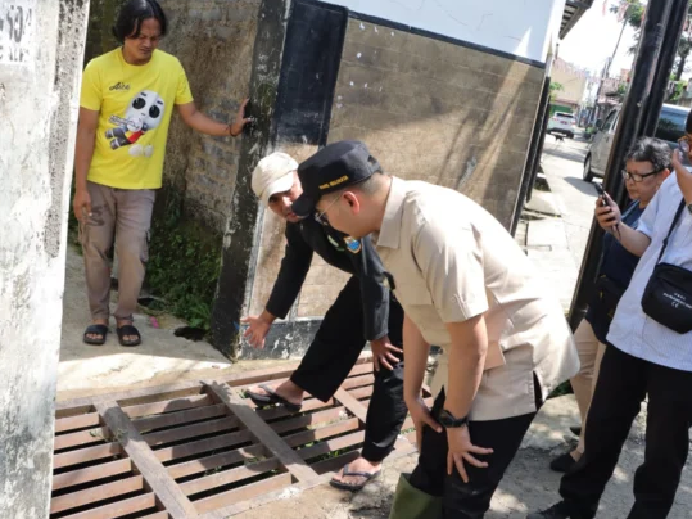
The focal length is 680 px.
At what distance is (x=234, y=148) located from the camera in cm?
412

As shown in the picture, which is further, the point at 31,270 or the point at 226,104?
the point at 226,104

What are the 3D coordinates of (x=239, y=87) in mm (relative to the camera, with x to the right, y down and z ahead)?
(-642, -1033, 4120)

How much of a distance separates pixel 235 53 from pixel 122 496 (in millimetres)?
2614

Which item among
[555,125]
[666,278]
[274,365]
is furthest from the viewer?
[555,125]

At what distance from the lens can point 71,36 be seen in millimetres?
1759

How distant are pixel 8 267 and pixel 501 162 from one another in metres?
3.77

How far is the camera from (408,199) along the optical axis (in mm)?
1806

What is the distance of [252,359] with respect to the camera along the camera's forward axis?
401 cm

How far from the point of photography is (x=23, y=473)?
1964mm

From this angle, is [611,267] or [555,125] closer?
[611,267]

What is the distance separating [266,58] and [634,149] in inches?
75.3

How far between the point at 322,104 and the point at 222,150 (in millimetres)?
817

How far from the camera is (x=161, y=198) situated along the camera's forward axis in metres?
4.98

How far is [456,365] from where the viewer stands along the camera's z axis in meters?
1.85

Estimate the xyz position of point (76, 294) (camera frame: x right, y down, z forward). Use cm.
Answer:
(-175, 23, 445)

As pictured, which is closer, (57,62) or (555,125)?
(57,62)

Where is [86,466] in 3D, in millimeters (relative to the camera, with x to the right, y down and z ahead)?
(-1090, 871, 2882)

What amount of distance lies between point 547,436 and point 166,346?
218cm

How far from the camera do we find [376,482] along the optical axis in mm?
3028

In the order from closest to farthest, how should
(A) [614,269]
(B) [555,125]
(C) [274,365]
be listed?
(A) [614,269], (C) [274,365], (B) [555,125]

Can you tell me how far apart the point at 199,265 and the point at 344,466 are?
76.6 inches

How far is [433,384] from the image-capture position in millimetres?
2191
